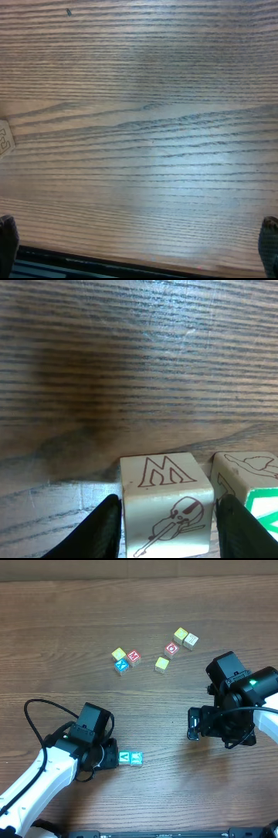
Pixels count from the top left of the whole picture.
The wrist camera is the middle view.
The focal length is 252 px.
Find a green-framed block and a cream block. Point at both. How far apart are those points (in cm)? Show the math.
Green-framed block: at (271, 504), depth ≈ 9.0 cm
Cream block: at (166, 504), depth ≈ 8.0 cm
Difference in the image plane ≈ 3.8 cm
Depth difference = 9.0 - 8.0 = 1.0 cm
Distance = √(difference in the image plane² + depth difference²) = √(3.8² + 1.0²) = 3.9 cm
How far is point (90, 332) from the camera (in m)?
0.09
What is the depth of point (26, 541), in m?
0.11
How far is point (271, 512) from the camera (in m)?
0.09
